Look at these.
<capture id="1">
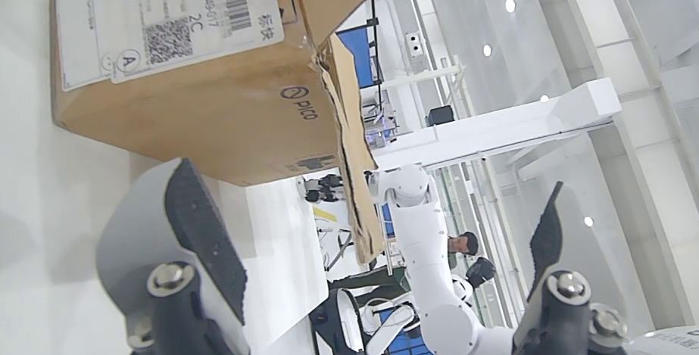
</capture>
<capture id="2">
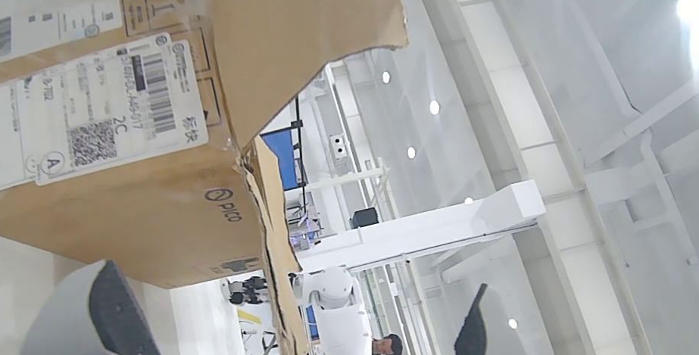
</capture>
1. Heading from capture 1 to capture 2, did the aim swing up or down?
up
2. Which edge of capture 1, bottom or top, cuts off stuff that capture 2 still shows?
top
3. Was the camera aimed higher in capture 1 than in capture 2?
no
